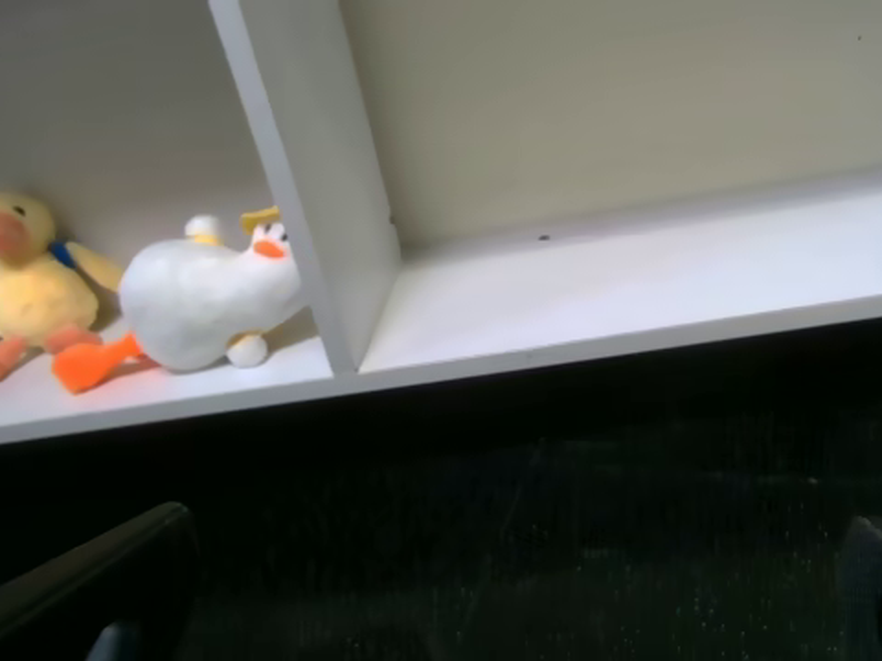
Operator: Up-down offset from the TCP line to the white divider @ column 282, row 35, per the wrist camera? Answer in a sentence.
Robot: Jog 0.068 m up.
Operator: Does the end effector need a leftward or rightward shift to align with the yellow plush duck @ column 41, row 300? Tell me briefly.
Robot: Hmm, left.
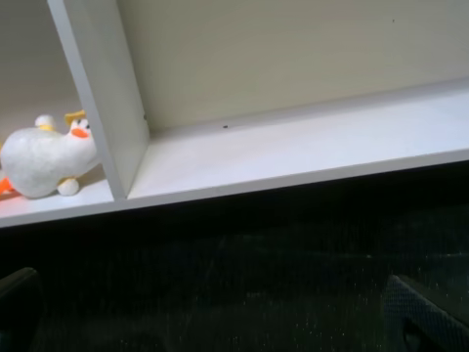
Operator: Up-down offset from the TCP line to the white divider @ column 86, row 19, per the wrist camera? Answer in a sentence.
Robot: Jog 0.068 m up.
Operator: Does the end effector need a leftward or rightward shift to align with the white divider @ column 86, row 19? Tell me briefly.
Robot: Hmm, left.
